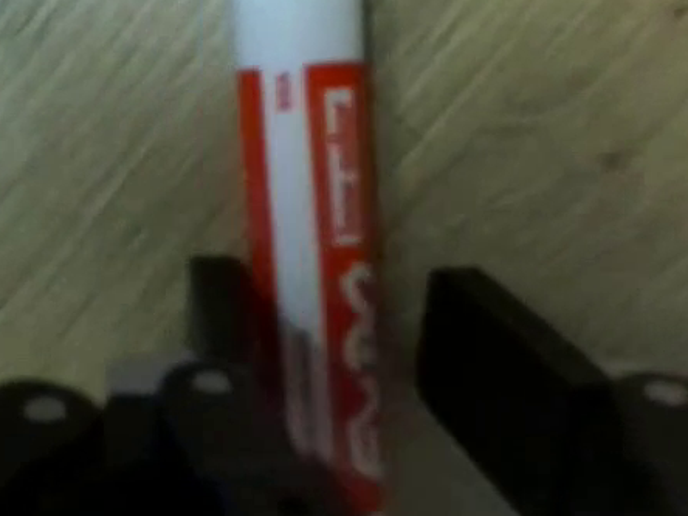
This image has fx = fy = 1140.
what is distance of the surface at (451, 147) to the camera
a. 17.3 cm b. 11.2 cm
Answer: a
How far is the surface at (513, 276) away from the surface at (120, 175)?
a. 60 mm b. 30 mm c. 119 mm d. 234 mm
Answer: a
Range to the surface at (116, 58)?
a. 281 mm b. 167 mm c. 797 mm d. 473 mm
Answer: b
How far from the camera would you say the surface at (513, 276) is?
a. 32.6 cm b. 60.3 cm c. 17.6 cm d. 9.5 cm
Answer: c
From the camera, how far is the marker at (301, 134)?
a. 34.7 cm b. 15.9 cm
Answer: b
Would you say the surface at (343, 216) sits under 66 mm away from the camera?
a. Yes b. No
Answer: b
